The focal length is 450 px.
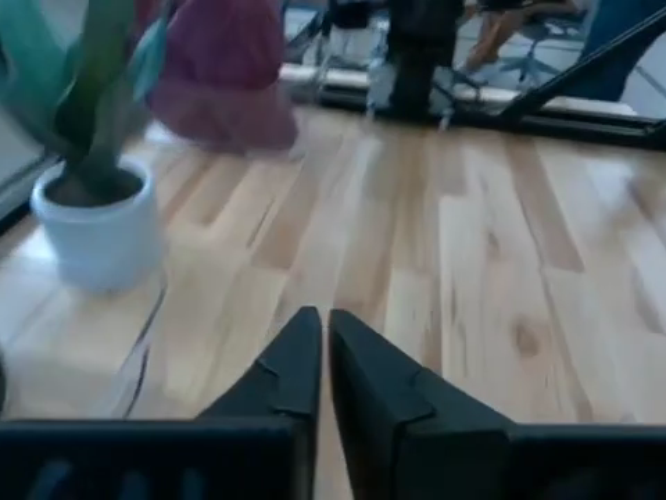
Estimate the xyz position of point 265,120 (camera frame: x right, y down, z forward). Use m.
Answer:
(-0.083, -0.159, 0.546)

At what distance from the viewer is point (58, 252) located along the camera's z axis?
0.341m

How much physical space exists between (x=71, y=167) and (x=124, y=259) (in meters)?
0.081

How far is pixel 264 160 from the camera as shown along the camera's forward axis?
564 millimetres

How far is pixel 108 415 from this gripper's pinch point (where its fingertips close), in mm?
242

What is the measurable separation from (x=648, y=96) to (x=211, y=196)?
63.7 cm

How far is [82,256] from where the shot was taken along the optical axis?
1.106ft

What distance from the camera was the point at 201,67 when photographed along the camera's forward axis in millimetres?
498

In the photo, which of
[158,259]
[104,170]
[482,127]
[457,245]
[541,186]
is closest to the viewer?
[104,170]

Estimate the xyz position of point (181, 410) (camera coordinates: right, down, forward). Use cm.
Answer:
(-10.1, 10.7, 28.9)

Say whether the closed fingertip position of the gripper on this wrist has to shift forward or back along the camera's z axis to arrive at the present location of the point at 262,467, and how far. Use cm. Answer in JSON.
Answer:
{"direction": "back", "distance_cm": 7.6}

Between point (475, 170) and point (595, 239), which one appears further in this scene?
point (475, 170)

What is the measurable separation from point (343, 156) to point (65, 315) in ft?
1.242

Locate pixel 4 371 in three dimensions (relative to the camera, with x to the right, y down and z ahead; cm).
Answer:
(-23.4, 8.7, 29.6)

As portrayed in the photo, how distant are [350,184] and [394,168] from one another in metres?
0.071

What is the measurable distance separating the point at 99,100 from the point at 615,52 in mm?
631

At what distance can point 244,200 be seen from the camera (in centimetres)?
48.9

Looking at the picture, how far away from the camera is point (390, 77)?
0.654 metres

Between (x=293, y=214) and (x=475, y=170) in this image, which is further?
(x=475, y=170)

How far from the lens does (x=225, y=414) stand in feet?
0.193

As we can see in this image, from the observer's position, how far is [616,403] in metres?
0.328

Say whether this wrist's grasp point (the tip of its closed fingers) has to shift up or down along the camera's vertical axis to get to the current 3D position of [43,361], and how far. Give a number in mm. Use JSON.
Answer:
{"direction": "down", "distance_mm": 61}

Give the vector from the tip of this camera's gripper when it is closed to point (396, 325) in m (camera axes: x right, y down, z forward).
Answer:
(0.050, 0.041, 0.257)

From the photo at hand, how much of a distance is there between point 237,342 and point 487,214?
0.312m

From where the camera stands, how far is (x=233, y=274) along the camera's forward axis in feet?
1.302

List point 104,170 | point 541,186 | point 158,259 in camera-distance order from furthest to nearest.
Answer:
point 541,186 > point 158,259 > point 104,170
